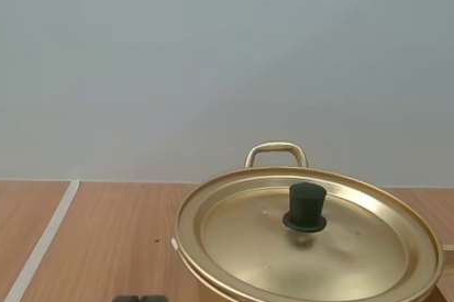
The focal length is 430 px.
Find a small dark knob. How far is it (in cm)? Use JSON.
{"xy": [308, 196], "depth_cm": 26.6}
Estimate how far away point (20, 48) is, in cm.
42.3
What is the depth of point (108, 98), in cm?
44.8
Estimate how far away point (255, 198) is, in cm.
32.5
